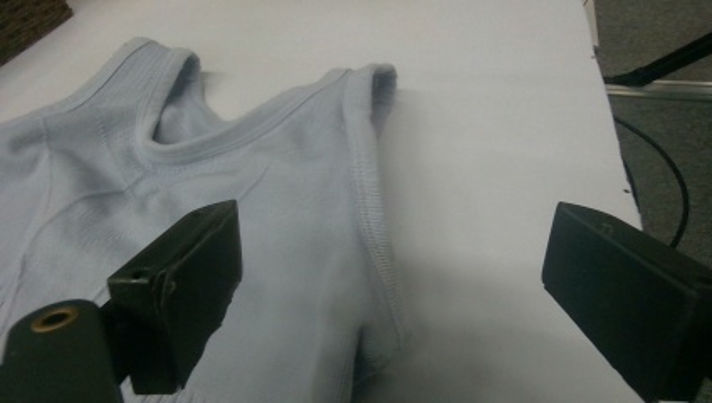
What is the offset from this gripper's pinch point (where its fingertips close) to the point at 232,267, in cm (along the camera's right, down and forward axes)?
(-3.9, 1.0, -2.3)

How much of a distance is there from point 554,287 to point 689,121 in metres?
1.42

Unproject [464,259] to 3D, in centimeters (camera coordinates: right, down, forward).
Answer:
(5.5, 2.9, 18.3)

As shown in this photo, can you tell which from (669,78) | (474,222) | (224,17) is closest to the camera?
(474,222)

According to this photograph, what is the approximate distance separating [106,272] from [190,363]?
0.566ft

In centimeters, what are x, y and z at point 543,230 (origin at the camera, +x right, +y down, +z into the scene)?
(9.6, 1.5, 18.6)

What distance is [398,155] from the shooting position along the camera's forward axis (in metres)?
0.23

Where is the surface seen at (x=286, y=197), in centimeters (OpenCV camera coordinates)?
(-4.2, -0.2, 22.2)

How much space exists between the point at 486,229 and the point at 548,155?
2.60 inches

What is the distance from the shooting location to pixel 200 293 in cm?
7.4

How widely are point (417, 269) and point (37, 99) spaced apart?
37.4 cm

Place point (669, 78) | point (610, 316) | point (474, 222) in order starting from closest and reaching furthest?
point (610, 316)
point (474, 222)
point (669, 78)

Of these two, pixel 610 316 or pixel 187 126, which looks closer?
pixel 610 316

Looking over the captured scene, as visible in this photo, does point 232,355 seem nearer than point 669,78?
Yes

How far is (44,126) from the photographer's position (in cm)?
25.8

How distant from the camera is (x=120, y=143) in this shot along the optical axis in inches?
10.51

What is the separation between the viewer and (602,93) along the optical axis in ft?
0.79

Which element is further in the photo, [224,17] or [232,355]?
[224,17]

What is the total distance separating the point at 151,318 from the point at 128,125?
0.843 feet

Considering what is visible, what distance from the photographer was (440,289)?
175 mm

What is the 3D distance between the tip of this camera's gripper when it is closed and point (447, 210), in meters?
0.10

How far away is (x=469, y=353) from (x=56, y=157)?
0.30m

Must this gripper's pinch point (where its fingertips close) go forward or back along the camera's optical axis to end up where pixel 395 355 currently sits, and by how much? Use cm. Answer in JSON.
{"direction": "forward", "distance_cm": 4.8}

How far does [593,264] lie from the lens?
0.255 ft

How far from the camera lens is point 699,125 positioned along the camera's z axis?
42.82 inches

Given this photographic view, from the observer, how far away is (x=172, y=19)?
398mm

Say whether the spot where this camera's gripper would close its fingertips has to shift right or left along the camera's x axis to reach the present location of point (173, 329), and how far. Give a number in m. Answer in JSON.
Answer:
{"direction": "left", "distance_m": 0.042}
